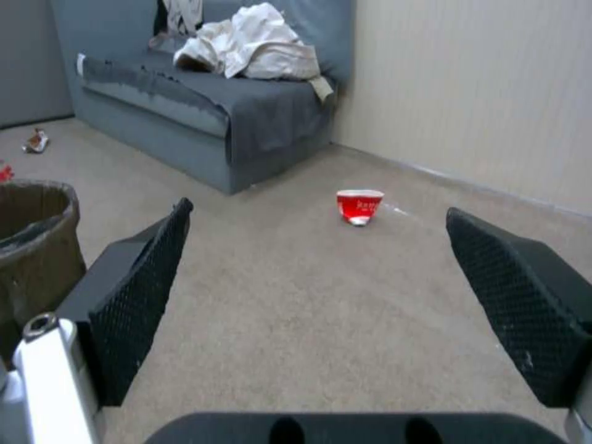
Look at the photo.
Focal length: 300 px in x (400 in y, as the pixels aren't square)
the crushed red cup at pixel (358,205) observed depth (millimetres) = 1004
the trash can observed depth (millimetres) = 419
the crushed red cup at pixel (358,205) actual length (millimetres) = 130
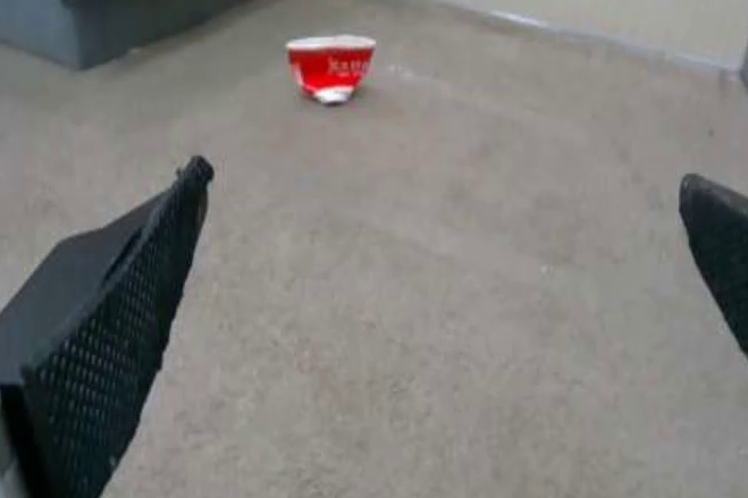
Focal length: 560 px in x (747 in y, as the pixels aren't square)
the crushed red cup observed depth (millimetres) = 990
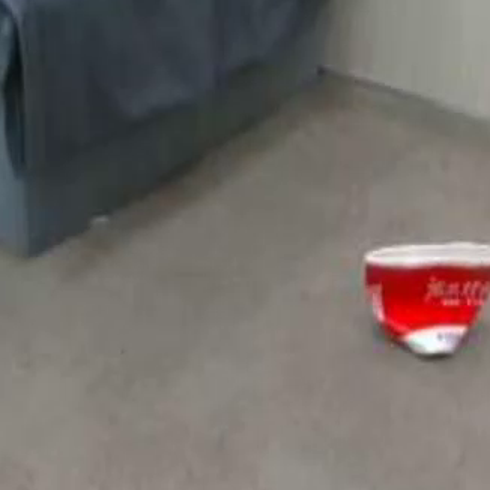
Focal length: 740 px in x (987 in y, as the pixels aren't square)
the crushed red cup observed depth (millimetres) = 769
